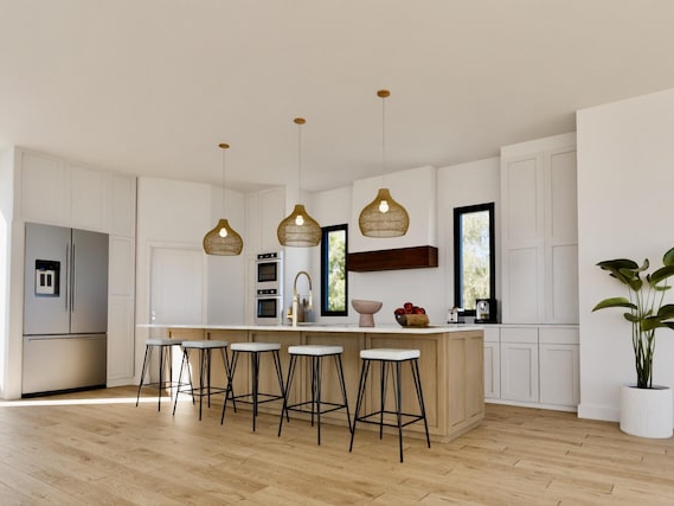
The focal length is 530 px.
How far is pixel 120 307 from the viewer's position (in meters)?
7.34

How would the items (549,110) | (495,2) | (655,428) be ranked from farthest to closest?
(549,110)
(655,428)
(495,2)

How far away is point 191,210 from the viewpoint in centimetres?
813

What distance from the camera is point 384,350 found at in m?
3.96

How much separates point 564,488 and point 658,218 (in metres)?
2.86

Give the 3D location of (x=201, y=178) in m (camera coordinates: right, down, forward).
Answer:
(-2.00, -1.11, 7.92)

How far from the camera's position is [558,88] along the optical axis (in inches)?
186

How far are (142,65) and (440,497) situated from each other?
12.3 ft

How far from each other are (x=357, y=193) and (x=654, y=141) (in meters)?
3.91

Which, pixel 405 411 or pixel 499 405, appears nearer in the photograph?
pixel 405 411

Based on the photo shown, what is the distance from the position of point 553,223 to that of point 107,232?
5712mm

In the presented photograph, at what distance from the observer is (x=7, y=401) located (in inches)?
237

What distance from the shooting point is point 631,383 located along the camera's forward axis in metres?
4.81

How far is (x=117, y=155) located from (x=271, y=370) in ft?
11.5

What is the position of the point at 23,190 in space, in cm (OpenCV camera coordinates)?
(-378, -76, 643)

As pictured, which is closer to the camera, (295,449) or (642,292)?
(295,449)

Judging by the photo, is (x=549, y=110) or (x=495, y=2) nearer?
(x=495, y=2)

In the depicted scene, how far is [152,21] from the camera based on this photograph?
3.59m

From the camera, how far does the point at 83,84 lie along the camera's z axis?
4610mm

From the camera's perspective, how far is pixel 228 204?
8.58 meters

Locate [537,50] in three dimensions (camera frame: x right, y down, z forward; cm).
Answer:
(151, -153, 403)

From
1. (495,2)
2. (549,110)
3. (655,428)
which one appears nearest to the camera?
(495,2)

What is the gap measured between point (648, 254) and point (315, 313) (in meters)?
4.85
